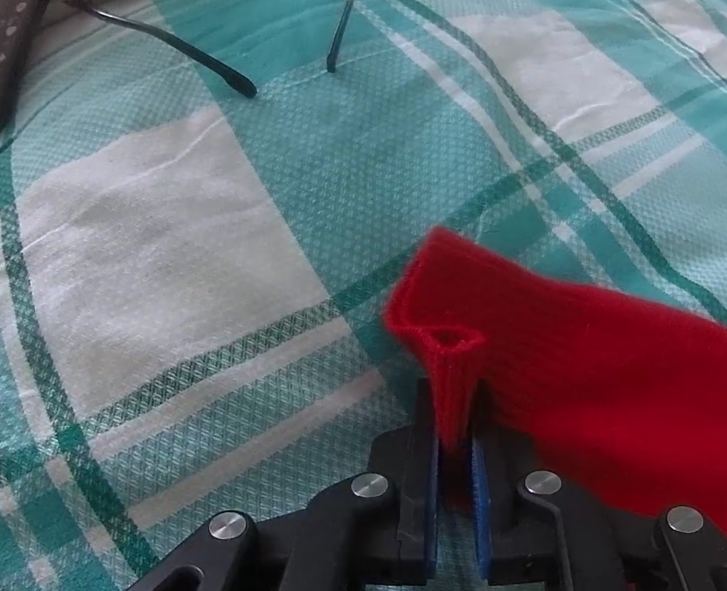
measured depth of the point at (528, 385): 9.9 cm
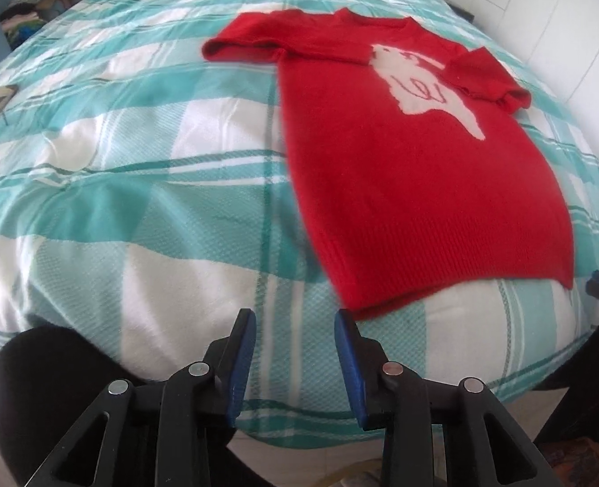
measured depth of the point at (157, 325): 11.8 cm
